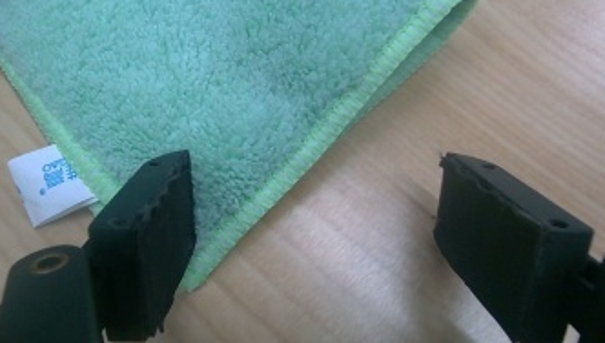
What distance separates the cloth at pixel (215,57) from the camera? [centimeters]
9.7 cm
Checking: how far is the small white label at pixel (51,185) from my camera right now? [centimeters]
11.0 cm
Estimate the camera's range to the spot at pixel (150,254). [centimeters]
6.7 cm
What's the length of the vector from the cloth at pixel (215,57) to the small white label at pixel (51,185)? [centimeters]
6.1 cm
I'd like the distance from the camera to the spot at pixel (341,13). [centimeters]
10.6 cm
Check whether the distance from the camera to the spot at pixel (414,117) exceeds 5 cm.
Yes
